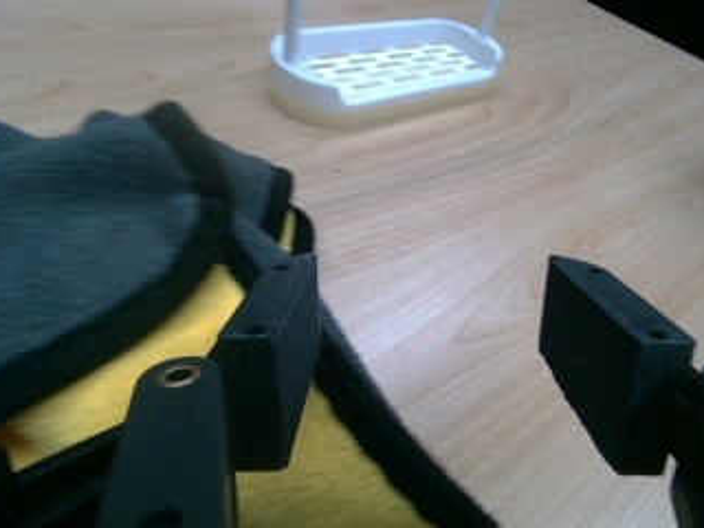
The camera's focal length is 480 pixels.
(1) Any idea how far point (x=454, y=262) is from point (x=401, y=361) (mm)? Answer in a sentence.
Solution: The direct distance between point (x=454, y=262) and point (x=401, y=361) works out to 59 millimeters.
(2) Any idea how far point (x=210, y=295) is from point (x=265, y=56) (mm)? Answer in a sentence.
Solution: The direct distance between point (x=210, y=295) and point (x=265, y=56) works out to 230 millimeters.
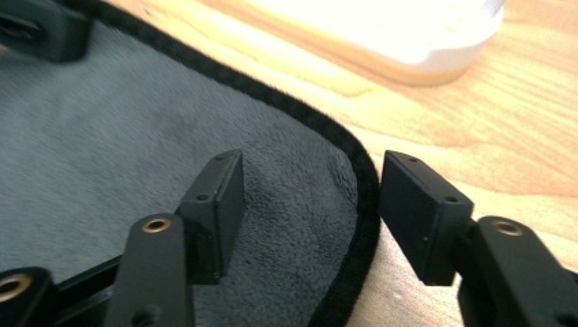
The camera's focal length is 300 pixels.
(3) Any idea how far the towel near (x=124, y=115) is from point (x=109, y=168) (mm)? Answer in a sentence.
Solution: The direct distance between the towel near (x=124, y=115) and point (x=109, y=168) works out to 26 millimeters.
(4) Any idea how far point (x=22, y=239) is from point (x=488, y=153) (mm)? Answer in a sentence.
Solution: The direct distance between point (x=22, y=239) and point (x=488, y=153) works out to 191 millimeters.
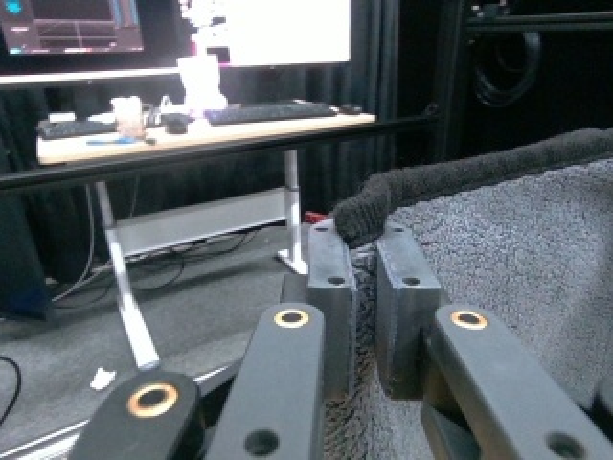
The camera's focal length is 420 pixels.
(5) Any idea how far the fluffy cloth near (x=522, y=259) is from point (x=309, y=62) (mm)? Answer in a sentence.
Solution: The direct distance between the fluffy cloth near (x=522, y=259) and point (x=309, y=62) works out to 1669 millimeters.
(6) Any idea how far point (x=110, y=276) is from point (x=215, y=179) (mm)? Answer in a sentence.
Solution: The direct distance between point (x=110, y=276) and point (x=215, y=179) works out to 670 millimeters.
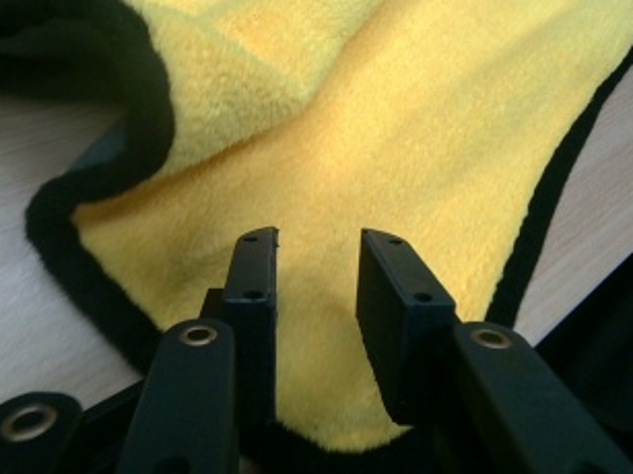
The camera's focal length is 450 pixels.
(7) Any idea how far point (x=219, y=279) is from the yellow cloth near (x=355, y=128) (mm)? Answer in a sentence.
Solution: The direct distance between point (x=219, y=279) and the yellow cloth near (x=355, y=128) works out to 72 millimeters.
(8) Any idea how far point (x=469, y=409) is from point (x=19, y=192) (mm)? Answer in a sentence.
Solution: The direct distance between point (x=469, y=409) and point (x=19, y=192) works out to 110 millimeters.
